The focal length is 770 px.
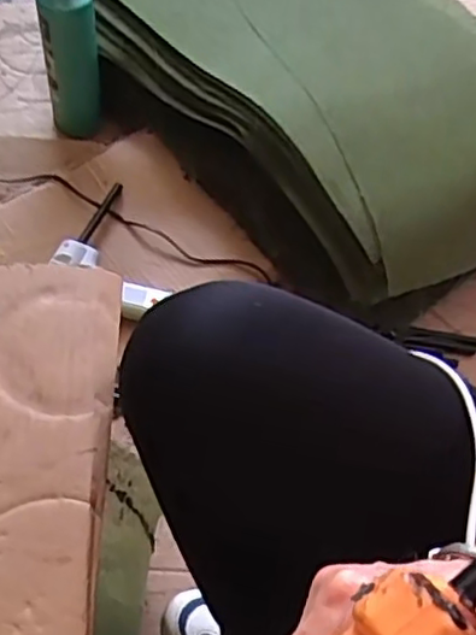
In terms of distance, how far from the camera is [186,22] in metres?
0.95

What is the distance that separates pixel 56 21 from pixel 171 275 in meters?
0.31

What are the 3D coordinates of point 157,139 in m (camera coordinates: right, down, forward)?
(-0.105, -0.221, 1.003)

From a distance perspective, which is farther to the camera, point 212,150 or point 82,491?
point 212,150

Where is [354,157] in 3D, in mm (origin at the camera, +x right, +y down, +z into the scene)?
(123, -169, 876)

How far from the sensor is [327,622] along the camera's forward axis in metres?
0.26

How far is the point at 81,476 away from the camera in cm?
44.3

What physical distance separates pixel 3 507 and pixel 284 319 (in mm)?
195

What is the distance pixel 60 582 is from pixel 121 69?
0.74 m

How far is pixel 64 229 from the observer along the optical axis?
94.1 centimetres

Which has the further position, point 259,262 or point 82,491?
point 259,262

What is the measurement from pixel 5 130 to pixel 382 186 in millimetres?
504

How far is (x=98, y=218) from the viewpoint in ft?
3.15

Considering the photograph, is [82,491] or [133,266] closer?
[82,491]

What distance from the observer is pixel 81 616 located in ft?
1.32

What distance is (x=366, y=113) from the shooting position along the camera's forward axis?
91.0 cm

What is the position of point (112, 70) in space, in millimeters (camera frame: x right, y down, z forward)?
(-161, -306, 1005)

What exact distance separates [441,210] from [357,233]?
0.11 m

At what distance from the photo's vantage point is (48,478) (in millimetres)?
439

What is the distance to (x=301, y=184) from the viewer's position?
0.86 m

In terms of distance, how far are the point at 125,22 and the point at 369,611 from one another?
0.91 metres
